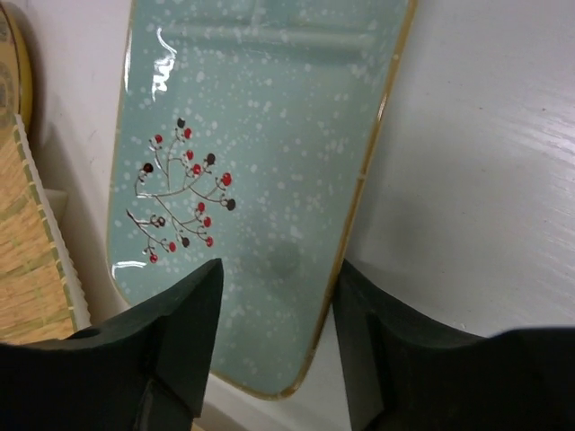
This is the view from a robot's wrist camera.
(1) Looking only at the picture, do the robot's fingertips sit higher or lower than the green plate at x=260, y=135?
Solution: Lower.
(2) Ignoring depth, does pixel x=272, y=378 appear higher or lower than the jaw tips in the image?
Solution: Lower.
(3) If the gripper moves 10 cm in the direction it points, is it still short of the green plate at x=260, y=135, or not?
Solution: No.
